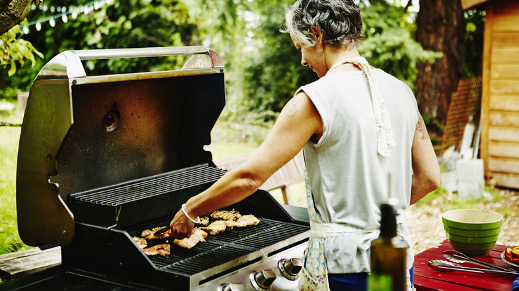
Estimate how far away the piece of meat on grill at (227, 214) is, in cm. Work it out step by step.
Edges: (210, 214), (241, 215)
Physical size ~ 15.8 cm
Size in the image = sqrt((241 - 210)**2 + (215 - 214)**2) = 31 px
Focal length ~ 490 px
Depth = focal length * physical size / size in the image = 490 * 15.8 / 31 = 249.7 cm
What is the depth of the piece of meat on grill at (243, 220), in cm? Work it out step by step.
Edges: (229, 223), (258, 219)
Physical size ~ 14.1 cm
Size in the image = sqrt((258 - 229)**2 + (223 - 219)**2) = 29 px
Depth = focal length * physical size / size in the image = 490 * 14.1 / 29 = 238.2 cm
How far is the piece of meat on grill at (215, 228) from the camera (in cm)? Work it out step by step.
Edges: (204, 231), (234, 221)
Physical size ~ 14.6 cm
Size in the image = sqrt((234 - 204)**2 + (231 - 221)**2) = 32 px
Depth = focal length * physical size / size in the image = 490 * 14.6 / 32 = 223.6 cm
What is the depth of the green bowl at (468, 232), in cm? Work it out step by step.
Edges: (442, 221), (502, 221)
Physical size ~ 28.9 cm
Size in the image = 502 - 442 = 60 px
Depth = focal length * physical size / size in the image = 490 * 28.9 / 60 = 236.0 cm
